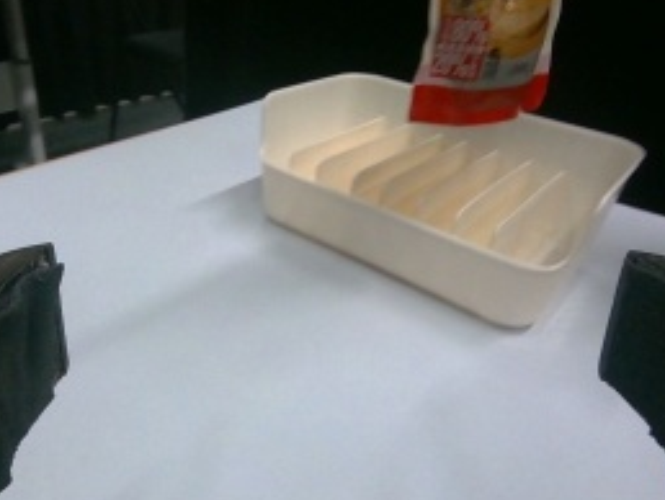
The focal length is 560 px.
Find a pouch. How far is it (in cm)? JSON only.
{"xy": [488, 19], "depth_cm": 27.1}
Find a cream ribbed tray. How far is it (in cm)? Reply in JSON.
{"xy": [457, 192], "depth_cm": 38.3}
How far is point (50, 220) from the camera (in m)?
0.418
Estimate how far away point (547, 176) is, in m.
0.401
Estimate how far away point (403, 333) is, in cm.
32.9
